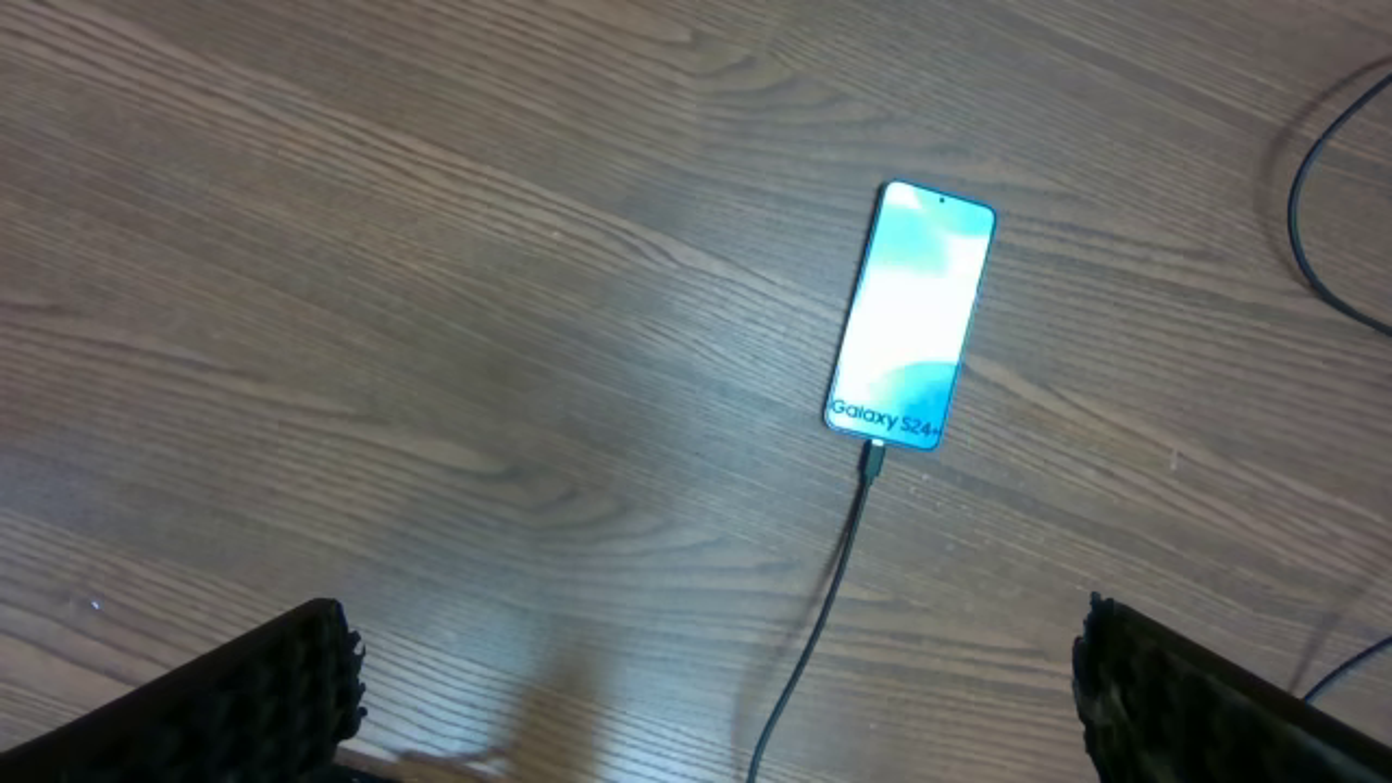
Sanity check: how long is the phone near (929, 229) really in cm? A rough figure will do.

15 cm

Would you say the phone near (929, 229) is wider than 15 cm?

no

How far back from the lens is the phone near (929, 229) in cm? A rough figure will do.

43 cm

